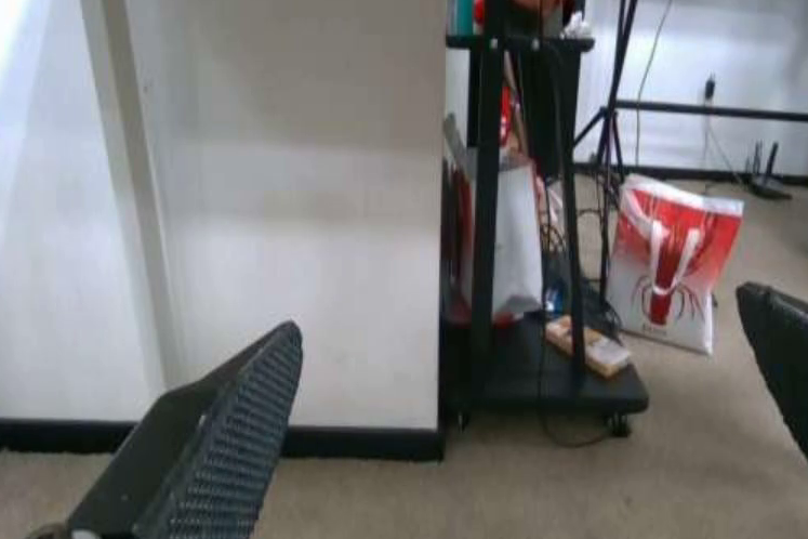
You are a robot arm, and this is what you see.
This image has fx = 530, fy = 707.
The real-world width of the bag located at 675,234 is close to 0.26 meters.
